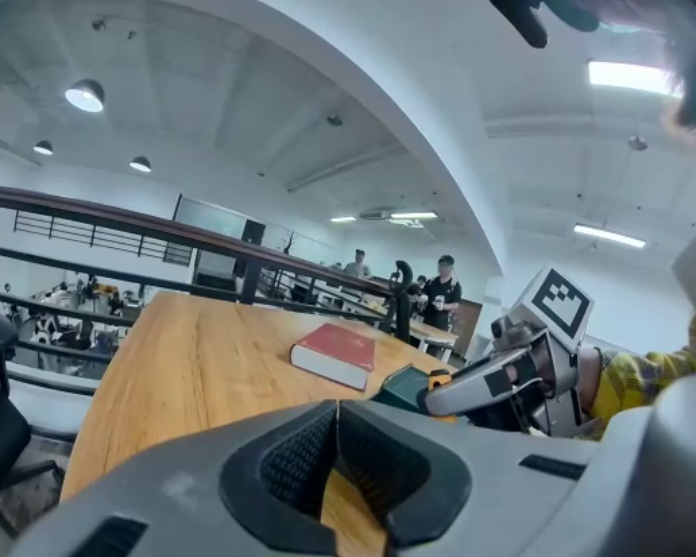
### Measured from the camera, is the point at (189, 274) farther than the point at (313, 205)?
No.

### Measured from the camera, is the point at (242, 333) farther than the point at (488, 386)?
Yes.

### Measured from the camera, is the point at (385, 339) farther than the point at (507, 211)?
No.

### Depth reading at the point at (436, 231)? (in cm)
524 cm.

